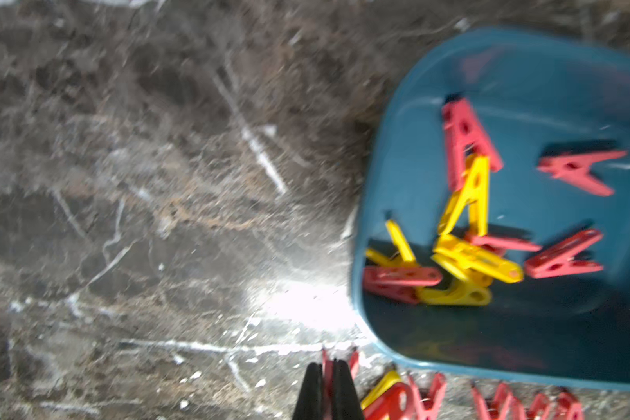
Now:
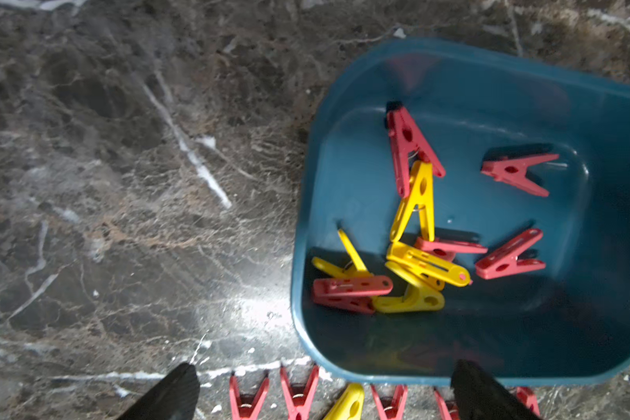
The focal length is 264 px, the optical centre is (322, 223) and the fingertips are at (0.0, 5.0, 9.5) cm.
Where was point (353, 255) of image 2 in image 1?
[400, 245]
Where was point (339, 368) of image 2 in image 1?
[392, 353]
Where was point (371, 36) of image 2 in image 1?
[432, 27]
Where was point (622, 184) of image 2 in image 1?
out of view
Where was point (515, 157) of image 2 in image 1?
[578, 154]
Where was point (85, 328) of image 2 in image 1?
[149, 298]
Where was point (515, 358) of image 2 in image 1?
[564, 360]
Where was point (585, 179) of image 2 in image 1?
out of view
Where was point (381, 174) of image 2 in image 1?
[434, 166]
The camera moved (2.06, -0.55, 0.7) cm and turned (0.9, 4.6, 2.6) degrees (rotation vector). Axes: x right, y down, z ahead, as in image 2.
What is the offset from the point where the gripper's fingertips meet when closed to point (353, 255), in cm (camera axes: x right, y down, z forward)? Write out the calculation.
Match in image 1: (400, 245)
Lens distortion: small
With the camera's turn undone = (400, 245) rotated by (-0.9, -4.6, -2.6) degrees = (379, 246)
Shift in x = 379 - 353 = 26 px
Pixels from centre = 379 - 322 = 57 px
Depth = (focal length × move right - pixels from centre × move ahead) / shift = (264 × 2.06 - 57 × 0.7) / 26 = (543.84 - 39.9) / 26 = 503.94 / 26 = 19.4 cm
Right of the camera ≈ 2.3 cm
Down from the camera ≈ 2.2 cm
Offset = (right, down, depth) - fingertips = (2.3, 2.2, 19.4) - (0.0, 5.0, 9.5) = (2.3, -2.8, 9.9) cm
Would closing now pinch that exact spot? no
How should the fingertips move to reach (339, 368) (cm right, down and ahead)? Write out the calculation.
Match in image 1: (392, 353)
Lens distortion: small
With the camera's turn undone = (392, 353) rotated by (-0.9, -4.6, -2.6) degrees = (376, 353)
Shift in x = 376 - 339 = 37 px
Pixels from centre = 376 - 322 = 54 px
Depth = (focal length × move right - pixels from centre × move ahead) / shift = (264 × 2.06 - 54 × 0.7) / 37 = (543.84 - 37.8) / 37 = 506.04 / 37 = 13.7 cm
Right of the camera ≈ 0.9 cm
Down from the camera ≈ 7.0 cm
Offset = (right, down, depth) - fingertips = (0.9, 7.0, 13.7) - (0.0, 5.0, 9.5) = (0.9, 2.0, 4.2) cm
Would closing now pinch that exact spot? no
